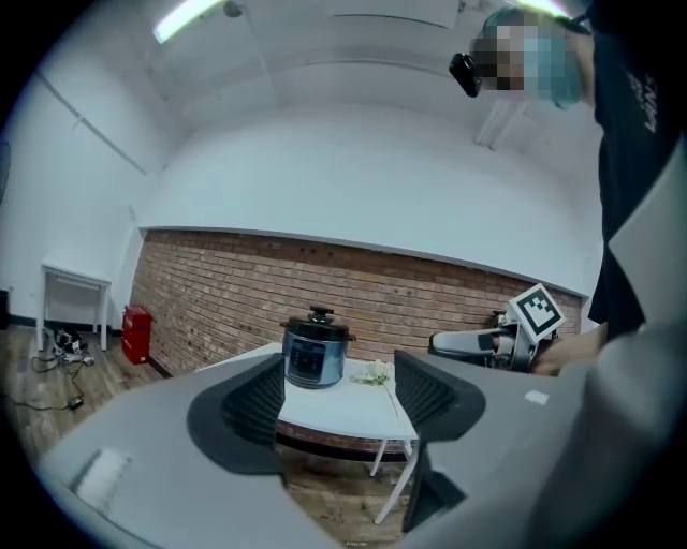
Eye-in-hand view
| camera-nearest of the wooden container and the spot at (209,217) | not in the image |
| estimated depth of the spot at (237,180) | 109.7 cm |
